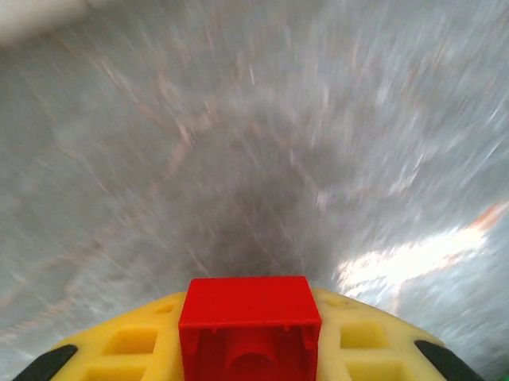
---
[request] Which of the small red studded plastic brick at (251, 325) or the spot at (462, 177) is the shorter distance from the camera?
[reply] The small red studded plastic brick at (251, 325)
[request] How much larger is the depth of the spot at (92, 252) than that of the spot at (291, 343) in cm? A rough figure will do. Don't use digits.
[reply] Five centimetres
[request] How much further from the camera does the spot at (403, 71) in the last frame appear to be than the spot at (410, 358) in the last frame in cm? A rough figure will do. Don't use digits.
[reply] Five centimetres
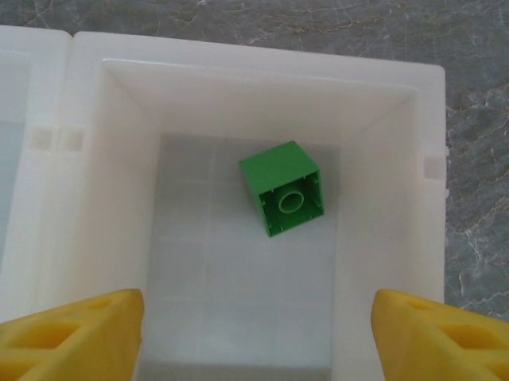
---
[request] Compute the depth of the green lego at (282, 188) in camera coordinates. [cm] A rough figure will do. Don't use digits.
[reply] Fourteen centimetres
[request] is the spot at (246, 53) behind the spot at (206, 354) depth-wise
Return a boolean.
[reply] False
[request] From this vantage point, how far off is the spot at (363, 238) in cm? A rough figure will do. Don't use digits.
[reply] Thirteen centimetres
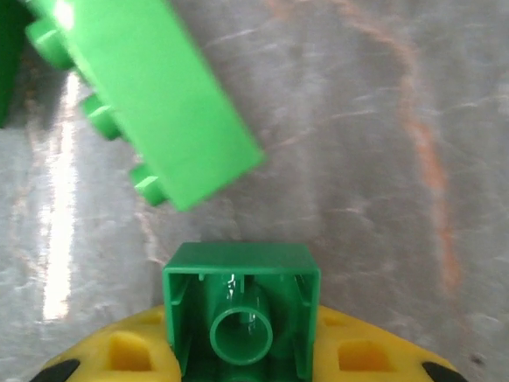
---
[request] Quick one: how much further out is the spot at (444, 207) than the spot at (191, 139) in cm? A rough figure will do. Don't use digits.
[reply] Four centimetres
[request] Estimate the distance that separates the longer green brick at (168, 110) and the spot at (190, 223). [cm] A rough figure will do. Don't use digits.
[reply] Four centimetres
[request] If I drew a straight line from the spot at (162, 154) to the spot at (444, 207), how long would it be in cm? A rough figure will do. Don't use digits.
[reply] Nine centimetres
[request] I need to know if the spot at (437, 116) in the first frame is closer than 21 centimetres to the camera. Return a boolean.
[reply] True
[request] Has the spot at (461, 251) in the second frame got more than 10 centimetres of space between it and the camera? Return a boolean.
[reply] True
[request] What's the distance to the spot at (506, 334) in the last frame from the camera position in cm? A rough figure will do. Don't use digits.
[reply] Eleven centimetres
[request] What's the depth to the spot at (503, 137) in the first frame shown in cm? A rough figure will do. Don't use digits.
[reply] Ten centimetres
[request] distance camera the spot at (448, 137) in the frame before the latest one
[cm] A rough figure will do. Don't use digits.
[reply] Eighteen centimetres
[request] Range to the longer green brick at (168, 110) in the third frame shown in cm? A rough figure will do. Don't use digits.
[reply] Six centimetres
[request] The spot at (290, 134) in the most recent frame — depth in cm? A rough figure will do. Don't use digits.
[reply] Ten centimetres
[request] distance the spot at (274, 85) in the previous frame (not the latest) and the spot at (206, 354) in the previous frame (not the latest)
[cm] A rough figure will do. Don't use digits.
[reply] Fourteen centimetres
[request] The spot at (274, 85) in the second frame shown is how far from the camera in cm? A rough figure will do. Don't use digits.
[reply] Ten centimetres
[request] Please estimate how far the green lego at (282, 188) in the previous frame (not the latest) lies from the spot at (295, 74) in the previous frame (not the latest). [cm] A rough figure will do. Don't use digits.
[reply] Six centimetres
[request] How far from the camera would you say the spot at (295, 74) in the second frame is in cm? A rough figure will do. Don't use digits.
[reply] Ten centimetres
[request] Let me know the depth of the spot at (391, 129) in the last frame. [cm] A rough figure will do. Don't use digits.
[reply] Ten centimetres
